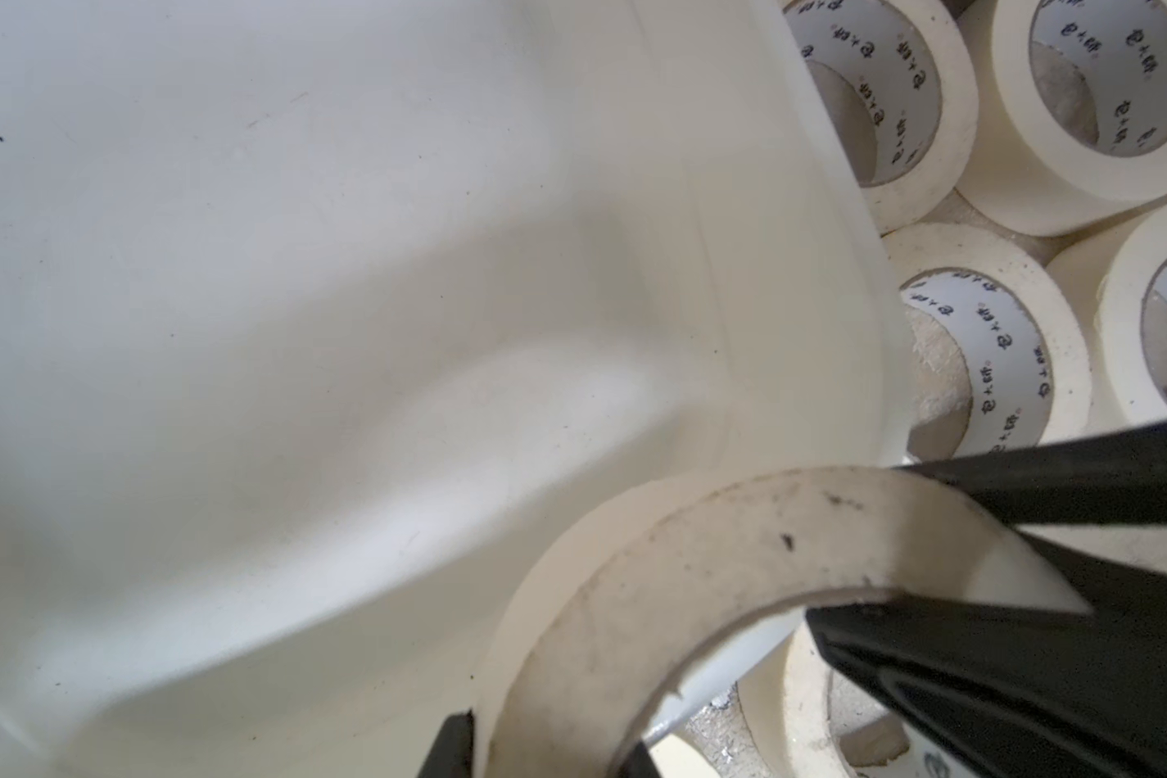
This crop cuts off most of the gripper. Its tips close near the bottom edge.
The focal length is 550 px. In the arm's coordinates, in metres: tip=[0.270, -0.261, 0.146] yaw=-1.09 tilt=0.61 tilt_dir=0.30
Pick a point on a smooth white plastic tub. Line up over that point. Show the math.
Smooth white plastic tub: at (267, 273)
Spot straight below the gripper: (543, 748)
Error right in the image: about -0.096 m
Error up in the image: about 0.129 m
Image right, in the arm's axes = (cos(yaw), sin(yaw)) = (cos(-1.09), sin(-1.09)) = (0.462, -0.887)
Image up, in the arm's axes = (-sin(yaw), cos(yaw)) = (0.887, 0.462)
Move = error right * image right + error up * image up = -0.096 * (0.462, -0.887) + 0.129 * (0.887, 0.462) = (0.070, 0.145) m
Target = tip + move = (0.270, -0.261) + (0.070, 0.145) = (0.340, -0.116) m
Length of the move = sqrt(0.070^2 + 0.145^2) = 0.161 m
Lined up before moving (within 0.02 m)? 0.161 >= 0.02, so no
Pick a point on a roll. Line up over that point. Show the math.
Roll: at (1114, 10)
Spot straight below the gripper: (543, 748)
Error right in the image: about 0.280 m
Error up in the image: about 0.251 m
Image right, in the arm's axes = (cos(yaw), sin(yaw)) = (cos(-1.09), sin(-1.09)) = (0.462, -0.887)
Image up, in the arm's axes = (-sin(yaw), cos(yaw)) = (0.887, 0.462)
Move = error right * image right + error up * image up = 0.280 * (0.462, -0.887) + 0.251 * (0.887, 0.462) = (0.352, -0.132) m
Target = tip + move = (0.270, -0.261) + (0.352, -0.132) = (0.622, -0.393) m
Length of the move = sqrt(0.352^2 + (-0.132)^2) = 0.376 m
Lined up before moving (within 0.02 m)? 0.376 >= 0.02, so no
